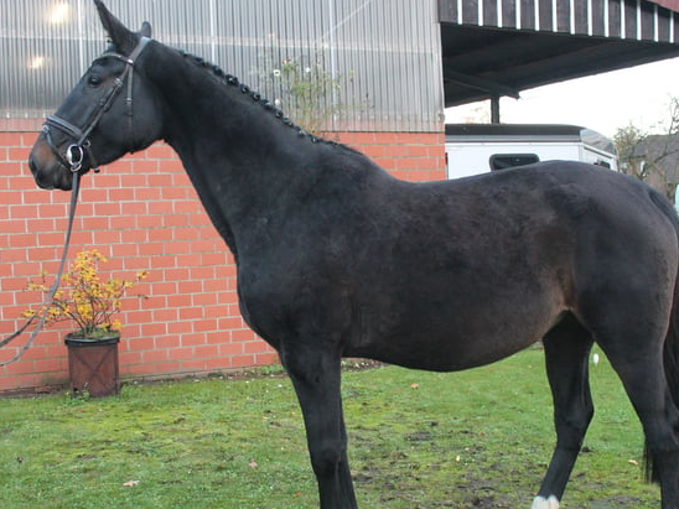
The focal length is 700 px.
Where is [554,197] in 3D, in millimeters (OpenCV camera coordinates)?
(927, -245, 3000)

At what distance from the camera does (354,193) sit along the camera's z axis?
9.83 feet

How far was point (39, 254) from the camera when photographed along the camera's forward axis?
6750 millimetres

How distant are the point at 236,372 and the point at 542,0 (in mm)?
5663

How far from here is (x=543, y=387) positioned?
6.35m

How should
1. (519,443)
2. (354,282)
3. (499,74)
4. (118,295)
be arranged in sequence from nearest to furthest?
(354,282) < (519,443) < (118,295) < (499,74)

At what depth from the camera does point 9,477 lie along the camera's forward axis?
14.2 ft

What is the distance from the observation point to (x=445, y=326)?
9.62 ft

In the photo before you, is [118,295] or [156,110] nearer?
[156,110]

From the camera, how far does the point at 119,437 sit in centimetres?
518

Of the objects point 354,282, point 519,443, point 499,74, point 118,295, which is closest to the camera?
point 354,282

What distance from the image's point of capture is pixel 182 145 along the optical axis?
10.2ft

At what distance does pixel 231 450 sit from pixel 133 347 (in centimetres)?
256

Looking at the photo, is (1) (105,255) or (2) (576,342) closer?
(2) (576,342)

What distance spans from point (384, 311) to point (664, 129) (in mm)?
27830

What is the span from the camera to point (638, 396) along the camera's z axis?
2.94 meters

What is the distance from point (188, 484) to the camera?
4161 mm

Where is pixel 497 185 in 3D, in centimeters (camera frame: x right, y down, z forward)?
(69, -30, 306)

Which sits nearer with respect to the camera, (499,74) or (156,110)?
(156,110)

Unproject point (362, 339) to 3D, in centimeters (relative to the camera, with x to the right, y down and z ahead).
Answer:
(10, 36, 297)

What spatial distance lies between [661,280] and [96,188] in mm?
5543

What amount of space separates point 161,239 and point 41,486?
132 inches

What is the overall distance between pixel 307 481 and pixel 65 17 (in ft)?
16.6
